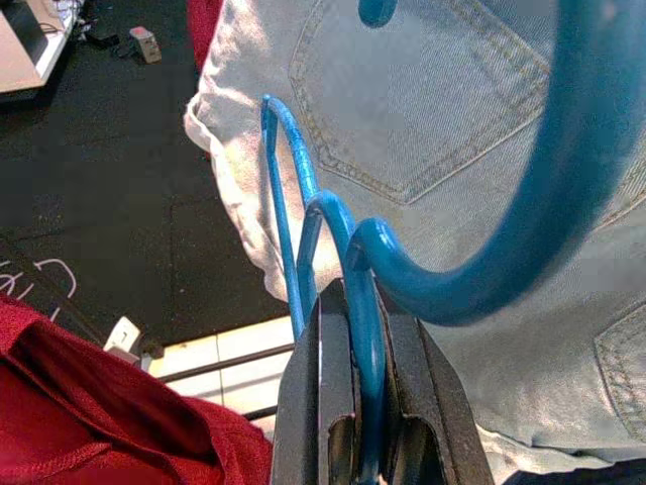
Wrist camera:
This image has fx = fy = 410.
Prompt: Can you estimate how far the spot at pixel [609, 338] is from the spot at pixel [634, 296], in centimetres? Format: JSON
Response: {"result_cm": 2.3}

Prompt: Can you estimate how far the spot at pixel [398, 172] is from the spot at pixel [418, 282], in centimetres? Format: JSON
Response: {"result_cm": 14.9}

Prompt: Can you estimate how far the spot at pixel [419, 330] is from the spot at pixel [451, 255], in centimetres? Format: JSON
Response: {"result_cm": 12.3}

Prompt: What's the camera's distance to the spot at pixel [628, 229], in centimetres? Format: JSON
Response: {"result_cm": 15.5}

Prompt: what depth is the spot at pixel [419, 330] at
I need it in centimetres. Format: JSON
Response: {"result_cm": 7.9}

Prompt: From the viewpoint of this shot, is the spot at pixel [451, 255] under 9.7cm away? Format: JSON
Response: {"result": false}

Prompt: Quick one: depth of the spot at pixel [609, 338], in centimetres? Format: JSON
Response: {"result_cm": 17.8}

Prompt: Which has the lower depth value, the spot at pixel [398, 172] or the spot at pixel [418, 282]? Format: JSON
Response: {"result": "spot at pixel [418, 282]"}

